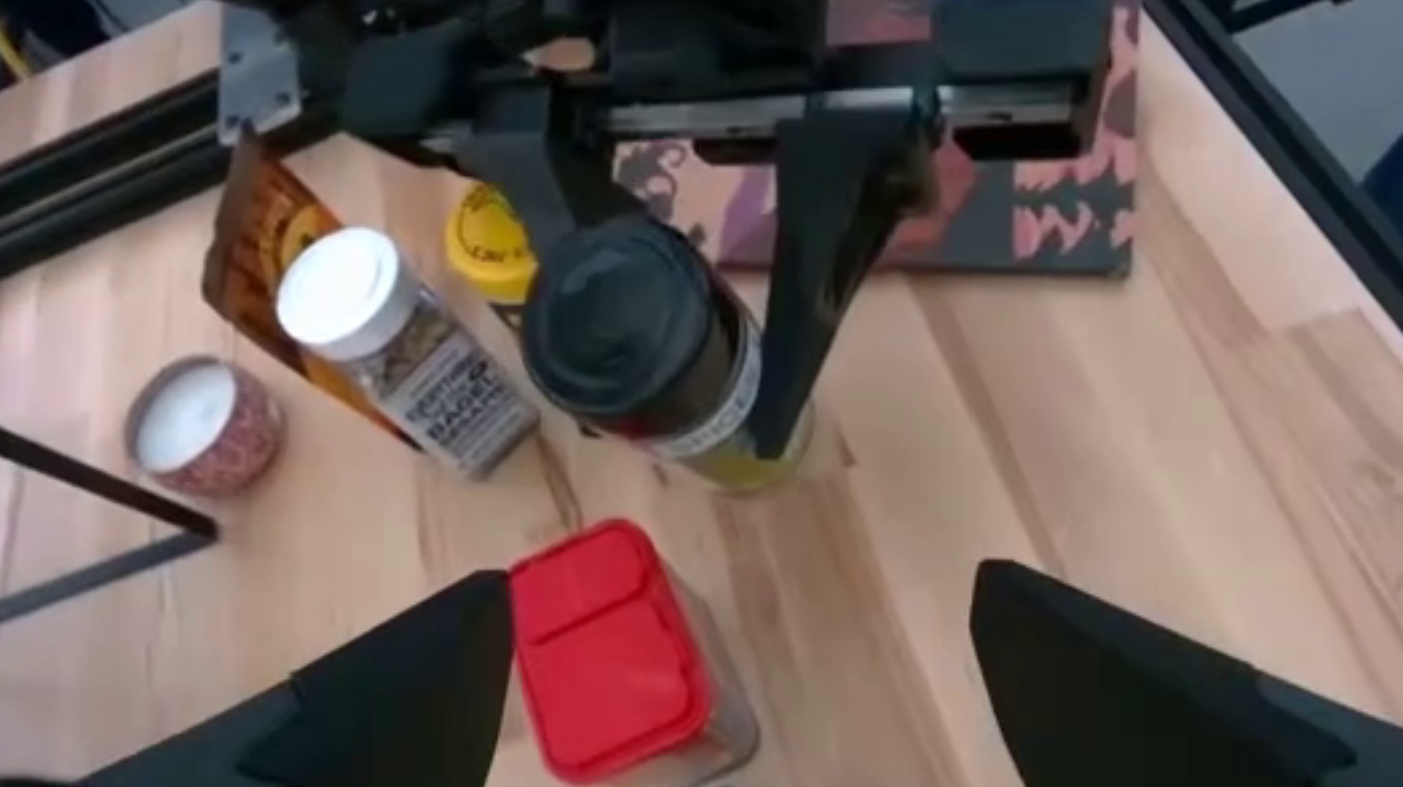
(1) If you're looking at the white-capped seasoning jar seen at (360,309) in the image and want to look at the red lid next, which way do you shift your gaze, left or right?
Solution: Right.
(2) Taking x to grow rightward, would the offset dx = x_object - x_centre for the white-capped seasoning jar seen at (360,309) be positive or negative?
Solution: Negative.
